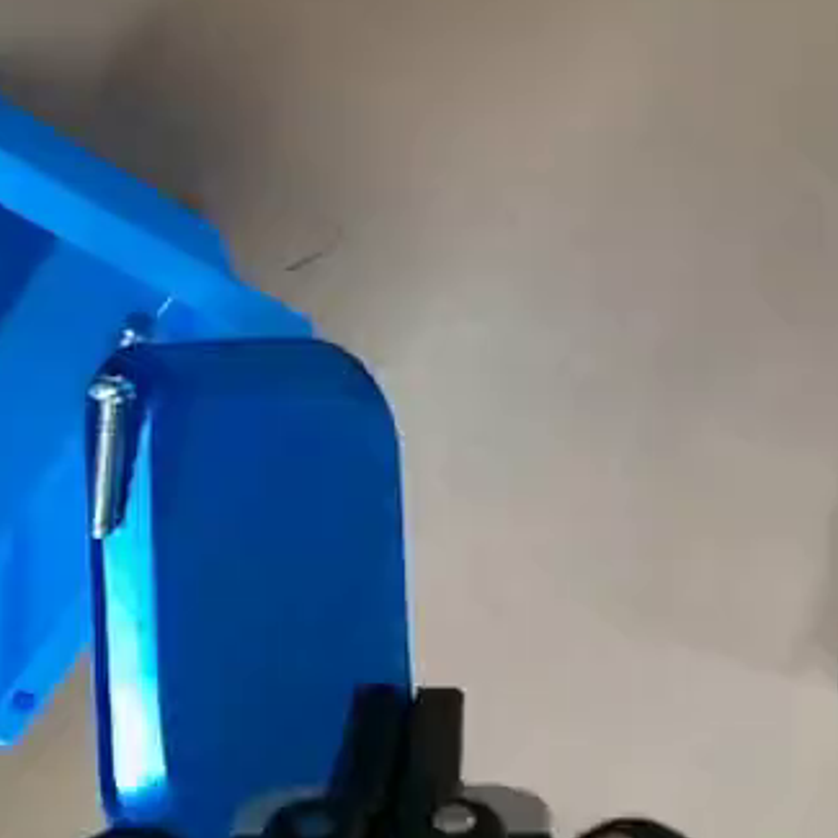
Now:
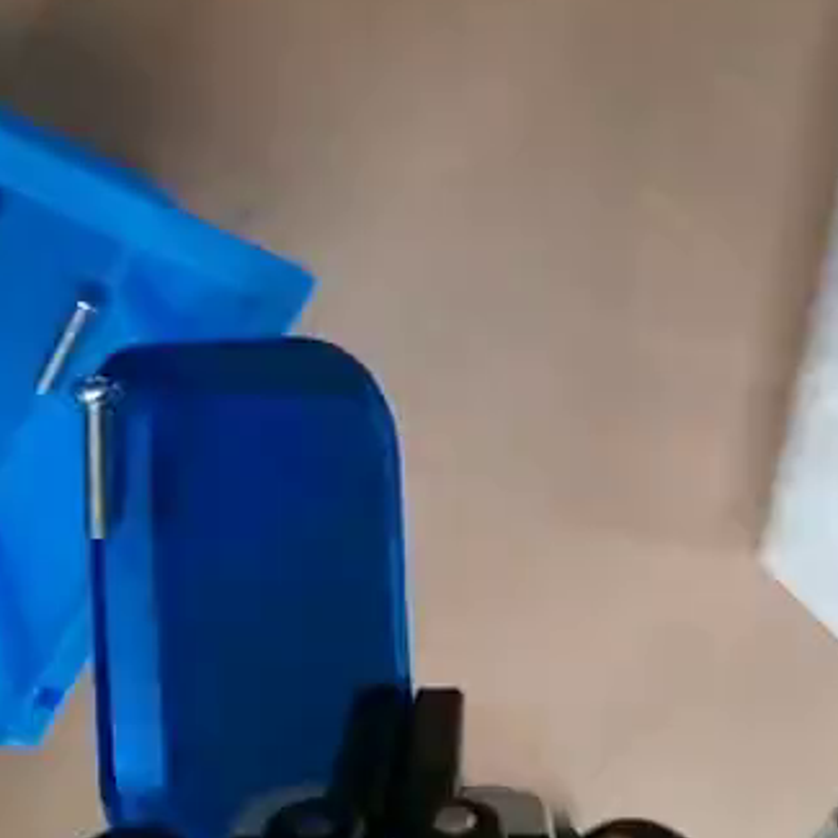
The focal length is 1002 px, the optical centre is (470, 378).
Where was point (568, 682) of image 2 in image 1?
[612, 792]
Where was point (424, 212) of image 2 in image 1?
[483, 283]
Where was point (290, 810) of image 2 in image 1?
on the gripper
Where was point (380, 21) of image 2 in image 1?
[449, 92]
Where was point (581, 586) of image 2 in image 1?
[632, 692]
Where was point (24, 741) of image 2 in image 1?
out of view
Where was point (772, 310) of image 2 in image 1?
out of view
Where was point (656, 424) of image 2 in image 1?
[727, 532]
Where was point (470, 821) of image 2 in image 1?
on the gripper
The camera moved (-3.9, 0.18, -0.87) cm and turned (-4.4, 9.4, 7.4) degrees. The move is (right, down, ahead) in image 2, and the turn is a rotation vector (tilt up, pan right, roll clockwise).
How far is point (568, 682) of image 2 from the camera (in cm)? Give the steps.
Same point in image 1: (612, 792)
Lens distortion: small
With the camera's turn undone = (612, 792) rotated by (4.4, -9.4, -7.4) degrees = (491, 689)
Parallax in x = 491 - 568 = -77 px
Pixels from centre = 491 - 470 = 21 px
Depth = (focal length * move right - pixels from centre * move ahead) / parallax = (1002 * (-3.9) - 21 * (-0.87)) / (-77) = (-3907.8 - (-18.27)) / (-77) = -3889.53 / (-77) = 50.5 cm
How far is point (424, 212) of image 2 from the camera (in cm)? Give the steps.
Same point in image 1: (483, 283)
Lens distortion: small
With the camera's turn undone = (483, 283) rotated by (4.4, -9.4, -7.4) degrees = (299, 213)
Parallax in x = 299 - 424 = -125 px
Pixels from centre = 299 - 470 = -171 px
Depth = (focal length * move right - pixels from centre * move ahead) / parallax = (1002 * (-3.9) - (-171) * (-0.87)) / (-125) = (-3907.8 - 148.77) / (-125) = -4056.57 / (-125) = 32.5 cm
